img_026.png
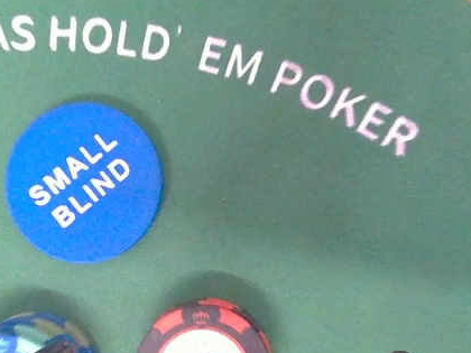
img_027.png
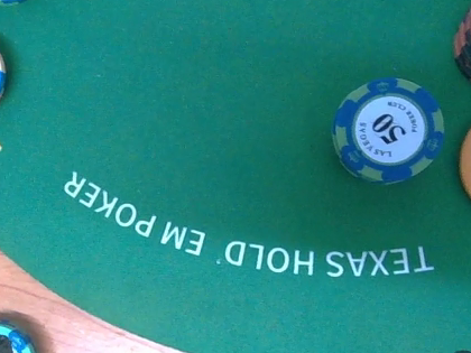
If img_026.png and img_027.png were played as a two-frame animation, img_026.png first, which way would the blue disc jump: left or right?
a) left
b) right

b

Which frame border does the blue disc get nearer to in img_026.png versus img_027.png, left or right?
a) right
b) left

b

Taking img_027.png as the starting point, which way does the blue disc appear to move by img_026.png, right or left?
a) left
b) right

a

